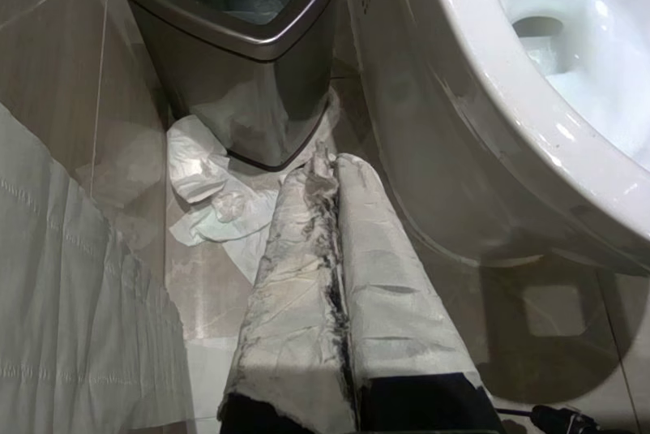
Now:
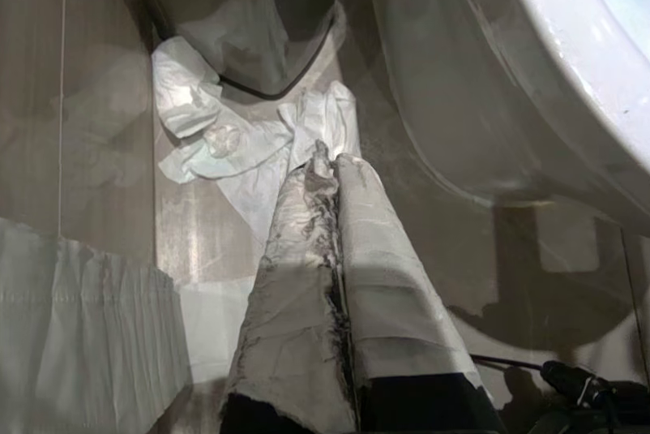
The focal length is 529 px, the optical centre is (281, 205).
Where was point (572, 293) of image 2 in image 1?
[560, 348]
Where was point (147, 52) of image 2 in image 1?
[163, 130]
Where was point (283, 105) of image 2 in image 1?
[284, 177]
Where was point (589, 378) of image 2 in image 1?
[573, 415]
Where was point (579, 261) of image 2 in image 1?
[564, 317]
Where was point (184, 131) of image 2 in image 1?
[194, 196]
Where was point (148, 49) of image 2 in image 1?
[164, 128]
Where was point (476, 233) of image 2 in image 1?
[466, 292]
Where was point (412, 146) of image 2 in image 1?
[402, 213]
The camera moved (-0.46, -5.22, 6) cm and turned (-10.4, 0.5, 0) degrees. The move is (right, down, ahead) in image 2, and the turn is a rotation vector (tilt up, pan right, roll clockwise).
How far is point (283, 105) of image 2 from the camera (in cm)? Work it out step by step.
Match in image 1: (284, 177)
Lens distortion: small
With the camera's turn undone = (284, 177) rotated by (10.4, -0.5, 0) degrees = (279, 79)
Shift in y = 79 − 105 = -26 px
Pixels from centre = 79 − 205 = -126 px
Depth = (focal length × move down − pixels from centre × move ahead) / shift = (529 × (-5.22) − (-126) × 6) / (-26) = (-2761.38 − (-756)) / (-26) = -2005.38 / (-26) = 77.1 cm
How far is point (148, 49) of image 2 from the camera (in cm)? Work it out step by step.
Match in image 1: (164, 128)
Lens distortion: small
With the camera's turn undone = (164, 128) rotated by (10.4, -0.5, 0) degrees = (154, 26)
Shift in y = 26 − 49 = -23 px
Pixels from centre = 26 − 205 = -179 px
Depth = (focal length × move down − pixels from centre × move ahead) / shift = (529 × (-5.22) − (-179) × 6) / (-23) = (-2761.38 − (-1074)) / (-23) = -1687.38 / (-23) = 73.4 cm
